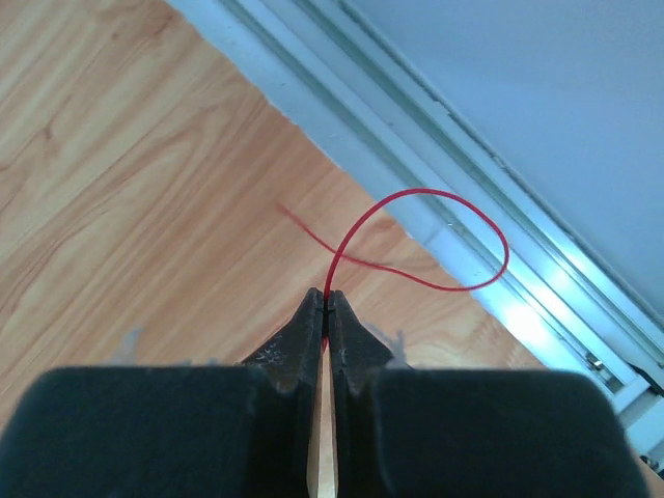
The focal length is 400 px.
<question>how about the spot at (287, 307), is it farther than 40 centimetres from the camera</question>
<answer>no</answer>
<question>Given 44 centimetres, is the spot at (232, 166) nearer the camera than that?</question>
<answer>yes</answer>
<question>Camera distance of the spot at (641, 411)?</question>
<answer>~24.5 centimetres</answer>
